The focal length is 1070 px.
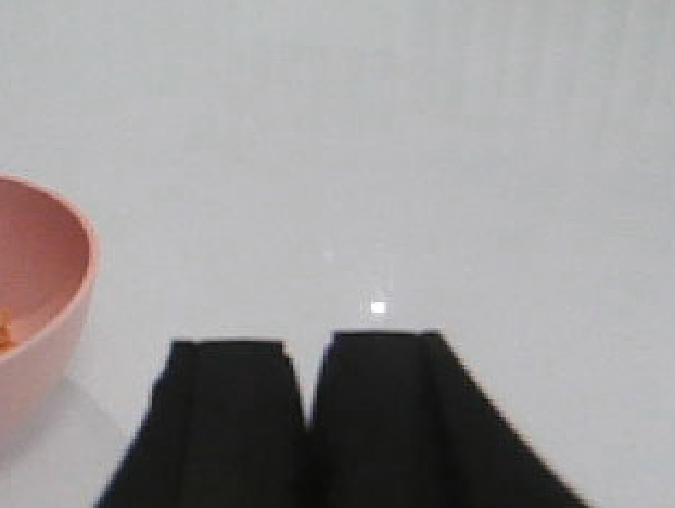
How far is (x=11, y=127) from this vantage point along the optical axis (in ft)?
1.852

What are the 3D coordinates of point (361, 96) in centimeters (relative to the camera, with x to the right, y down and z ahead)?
(1.4, -9.2, 62.3)

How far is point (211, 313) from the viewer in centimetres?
43.5

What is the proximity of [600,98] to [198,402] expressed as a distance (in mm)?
568

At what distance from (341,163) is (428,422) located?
1.477 ft

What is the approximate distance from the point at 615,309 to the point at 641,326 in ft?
0.044

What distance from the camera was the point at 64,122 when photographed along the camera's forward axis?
0.570 m

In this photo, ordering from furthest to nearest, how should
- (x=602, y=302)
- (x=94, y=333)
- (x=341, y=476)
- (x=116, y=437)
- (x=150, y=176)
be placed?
1. (x=150, y=176)
2. (x=602, y=302)
3. (x=94, y=333)
4. (x=116, y=437)
5. (x=341, y=476)

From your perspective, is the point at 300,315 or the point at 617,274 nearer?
the point at 300,315

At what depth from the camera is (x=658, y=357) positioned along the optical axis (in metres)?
0.432

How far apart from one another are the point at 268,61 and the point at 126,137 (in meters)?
0.133

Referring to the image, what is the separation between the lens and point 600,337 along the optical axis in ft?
1.446

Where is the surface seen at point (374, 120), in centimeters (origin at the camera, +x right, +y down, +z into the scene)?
(2.1, -7.4, 59.5)

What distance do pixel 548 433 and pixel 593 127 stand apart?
263 millimetres

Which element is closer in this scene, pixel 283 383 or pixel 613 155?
pixel 283 383

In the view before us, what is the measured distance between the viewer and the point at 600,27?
740mm

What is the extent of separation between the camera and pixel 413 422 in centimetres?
10.6

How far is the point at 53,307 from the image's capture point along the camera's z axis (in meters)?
0.394

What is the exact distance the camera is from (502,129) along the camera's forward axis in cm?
59.7

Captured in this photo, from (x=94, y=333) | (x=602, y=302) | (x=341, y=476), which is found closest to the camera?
(x=341, y=476)

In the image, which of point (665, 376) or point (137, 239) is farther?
point (137, 239)

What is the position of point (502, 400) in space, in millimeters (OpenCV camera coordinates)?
(60, 52, 402)

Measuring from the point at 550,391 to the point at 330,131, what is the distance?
223mm
